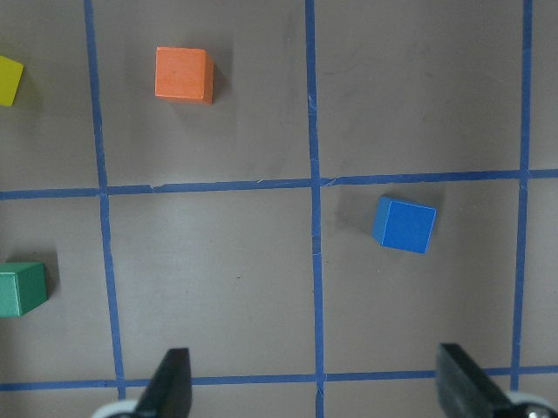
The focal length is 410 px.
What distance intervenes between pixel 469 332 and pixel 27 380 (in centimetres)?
54.5

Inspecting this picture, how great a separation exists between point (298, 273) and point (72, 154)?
294 mm

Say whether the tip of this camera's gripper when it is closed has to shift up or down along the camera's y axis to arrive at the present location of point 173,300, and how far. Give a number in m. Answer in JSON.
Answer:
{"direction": "down", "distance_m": 0.051}

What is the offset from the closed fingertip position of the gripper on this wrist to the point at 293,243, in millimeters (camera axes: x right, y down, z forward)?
(3, -17, 314)

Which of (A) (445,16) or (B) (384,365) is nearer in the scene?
(A) (445,16)

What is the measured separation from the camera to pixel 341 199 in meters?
0.47

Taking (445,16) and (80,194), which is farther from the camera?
(80,194)

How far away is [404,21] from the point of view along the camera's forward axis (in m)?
0.44

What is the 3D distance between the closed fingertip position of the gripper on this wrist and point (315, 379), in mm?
368

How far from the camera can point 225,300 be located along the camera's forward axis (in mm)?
483

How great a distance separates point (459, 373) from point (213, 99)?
0.39 meters

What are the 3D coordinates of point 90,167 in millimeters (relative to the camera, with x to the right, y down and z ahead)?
(-219, -48, 466)

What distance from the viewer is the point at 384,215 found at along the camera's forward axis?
0.43 metres

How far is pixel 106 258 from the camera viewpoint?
479mm

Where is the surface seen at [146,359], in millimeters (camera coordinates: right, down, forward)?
(-163, 183, 494)

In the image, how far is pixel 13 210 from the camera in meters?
0.47

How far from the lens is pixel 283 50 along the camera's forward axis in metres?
0.45

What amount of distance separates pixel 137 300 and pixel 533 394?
0.49m

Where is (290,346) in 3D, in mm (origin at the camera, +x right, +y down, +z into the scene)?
(12, 166, 490)

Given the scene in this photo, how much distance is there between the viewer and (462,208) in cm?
46.6

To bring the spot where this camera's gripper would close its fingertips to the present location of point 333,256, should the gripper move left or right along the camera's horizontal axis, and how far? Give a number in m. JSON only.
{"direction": "right", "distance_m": 0.050}

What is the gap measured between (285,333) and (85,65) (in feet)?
1.26

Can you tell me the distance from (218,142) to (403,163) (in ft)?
0.69

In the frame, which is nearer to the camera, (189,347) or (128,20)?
(128,20)

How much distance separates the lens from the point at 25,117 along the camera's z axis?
18.09 inches
